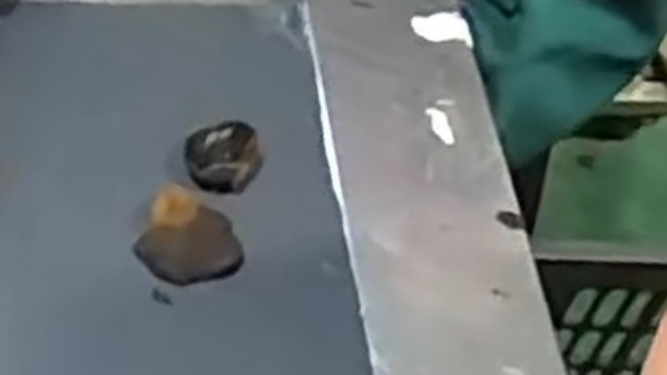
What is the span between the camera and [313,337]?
1.600 feet

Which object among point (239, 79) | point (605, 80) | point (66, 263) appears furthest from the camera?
point (605, 80)

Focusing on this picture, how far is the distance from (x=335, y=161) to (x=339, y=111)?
0.100 ft

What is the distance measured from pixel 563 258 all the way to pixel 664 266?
0.243 feet

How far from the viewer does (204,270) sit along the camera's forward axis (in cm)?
49.3

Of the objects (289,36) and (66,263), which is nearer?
(66,263)

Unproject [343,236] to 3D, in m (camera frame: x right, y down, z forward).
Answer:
(0.004, 0.020, 0.520)

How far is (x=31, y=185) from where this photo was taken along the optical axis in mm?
510

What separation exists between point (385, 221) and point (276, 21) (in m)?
0.129

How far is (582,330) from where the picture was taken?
900mm

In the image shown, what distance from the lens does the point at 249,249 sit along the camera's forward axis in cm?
50.4

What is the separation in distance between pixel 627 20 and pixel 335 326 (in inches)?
12.80

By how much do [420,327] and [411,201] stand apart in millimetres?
65

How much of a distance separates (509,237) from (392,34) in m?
0.131

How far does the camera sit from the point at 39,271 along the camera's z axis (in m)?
0.486

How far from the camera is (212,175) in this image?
522mm

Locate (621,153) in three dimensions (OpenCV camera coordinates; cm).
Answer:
(40.8, -5.0, 181.2)

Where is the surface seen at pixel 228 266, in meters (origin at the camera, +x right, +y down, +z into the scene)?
(-0.042, 0.032, 0.496)

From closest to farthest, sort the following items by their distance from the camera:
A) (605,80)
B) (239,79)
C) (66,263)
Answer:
(66,263)
(239,79)
(605,80)

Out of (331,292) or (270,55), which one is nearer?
(331,292)

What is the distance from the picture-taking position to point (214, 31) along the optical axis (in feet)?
1.958

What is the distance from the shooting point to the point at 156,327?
481 mm

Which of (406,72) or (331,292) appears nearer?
(331,292)
